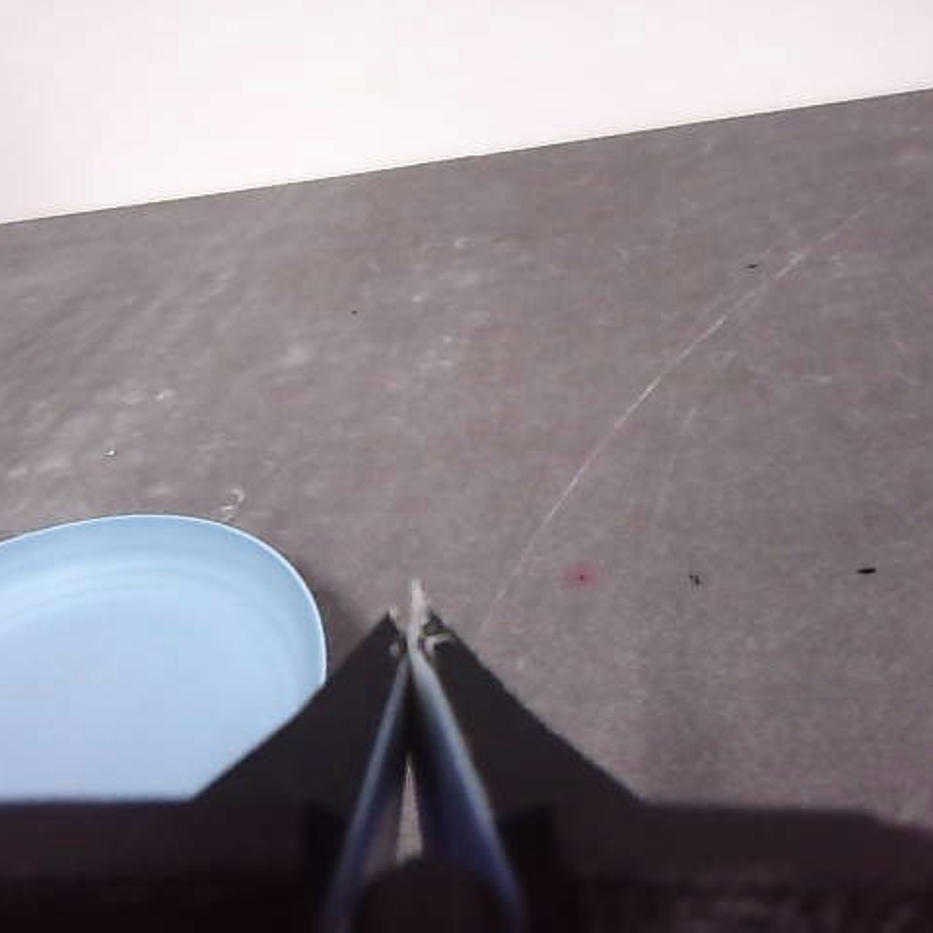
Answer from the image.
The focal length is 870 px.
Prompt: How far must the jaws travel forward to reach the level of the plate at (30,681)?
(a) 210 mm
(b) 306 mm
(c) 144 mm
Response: c

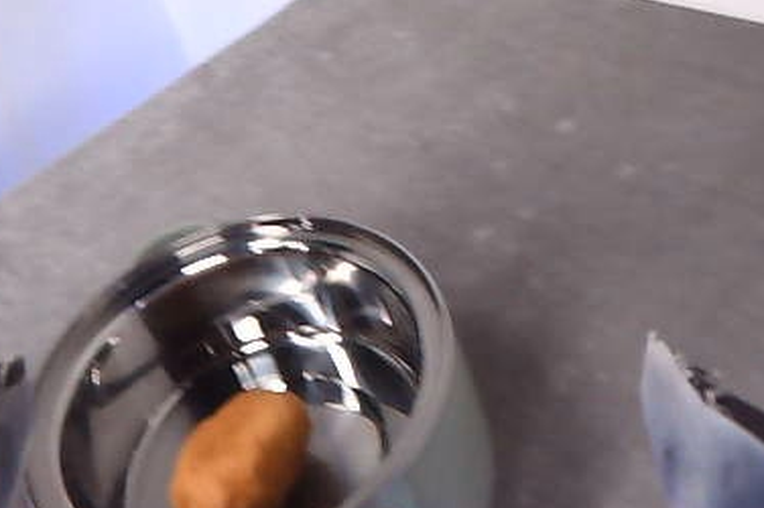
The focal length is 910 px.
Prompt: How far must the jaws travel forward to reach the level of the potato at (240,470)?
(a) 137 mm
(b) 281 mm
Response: b

